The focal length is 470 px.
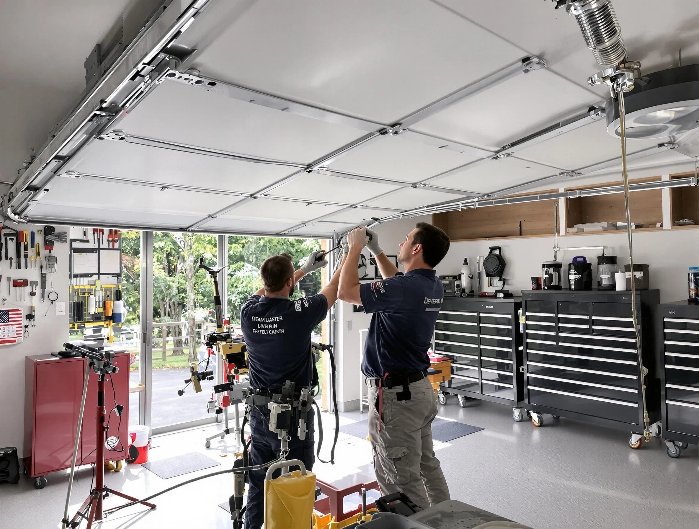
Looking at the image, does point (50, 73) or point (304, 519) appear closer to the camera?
point (304, 519)

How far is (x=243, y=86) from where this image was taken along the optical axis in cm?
161

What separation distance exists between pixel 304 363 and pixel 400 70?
1.61 meters

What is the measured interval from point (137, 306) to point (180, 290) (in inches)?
19.8

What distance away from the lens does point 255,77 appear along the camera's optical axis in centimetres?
157

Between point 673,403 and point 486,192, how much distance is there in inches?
103

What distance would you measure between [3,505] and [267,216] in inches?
114

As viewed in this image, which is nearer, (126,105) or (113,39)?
(126,105)

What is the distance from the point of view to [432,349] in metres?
6.34

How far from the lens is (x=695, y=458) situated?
4137 mm

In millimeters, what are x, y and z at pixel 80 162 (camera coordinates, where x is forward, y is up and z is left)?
(2197, 482, 1268)

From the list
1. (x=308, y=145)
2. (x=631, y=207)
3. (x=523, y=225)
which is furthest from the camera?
(x=523, y=225)

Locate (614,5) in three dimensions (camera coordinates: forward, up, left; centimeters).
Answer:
(134, 74, -76)

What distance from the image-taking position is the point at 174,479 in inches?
153

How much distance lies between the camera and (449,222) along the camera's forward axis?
6.98 meters

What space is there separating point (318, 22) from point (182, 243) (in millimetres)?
4501

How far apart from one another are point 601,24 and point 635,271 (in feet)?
13.2

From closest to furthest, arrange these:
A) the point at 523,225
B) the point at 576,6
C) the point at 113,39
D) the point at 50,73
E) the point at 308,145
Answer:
the point at 576,6
the point at 308,145
the point at 113,39
the point at 50,73
the point at 523,225

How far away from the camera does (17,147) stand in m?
3.87

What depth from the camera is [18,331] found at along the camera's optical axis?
398cm

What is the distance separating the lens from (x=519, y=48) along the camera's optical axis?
1494mm

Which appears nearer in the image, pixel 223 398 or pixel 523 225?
pixel 223 398

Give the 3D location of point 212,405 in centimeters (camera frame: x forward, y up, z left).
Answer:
(358, -108, 106)
